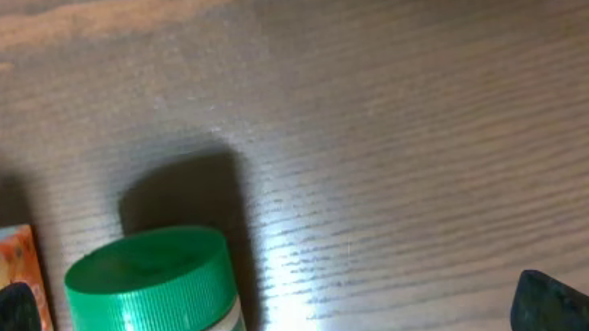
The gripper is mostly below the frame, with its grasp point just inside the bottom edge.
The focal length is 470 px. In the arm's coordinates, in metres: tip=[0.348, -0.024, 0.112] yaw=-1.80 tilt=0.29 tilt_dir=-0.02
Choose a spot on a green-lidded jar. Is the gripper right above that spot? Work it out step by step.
Green-lidded jar: pixel (154, 302)
Spot straight below the gripper: (283, 185)
Error right in the picture: about -0.041 m
Error up in the picture: about -0.027 m
Picture right, in the arm's axes = (cos(yaw), sin(yaw)) = (cos(-1.80), sin(-1.80)) = (-0.227, -0.974)
Picture up, in the arm's axes = (-sin(yaw), cos(yaw)) = (0.974, -0.227)
Move = error right * picture right + error up * picture up = -0.041 * (-0.227, -0.974) + (-0.027) * (0.974, -0.227) = (-0.017, 0.046) m
New position = tip + move = (0.348, -0.024) + (-0.017, 0.046) = (0.331, 0.022) m
Length of the move = sqrt((-0.017)^2 + 0.046^2) = 0.049 m
Lined up (within 0.02 m)? 0.049 >= 0.02, so no
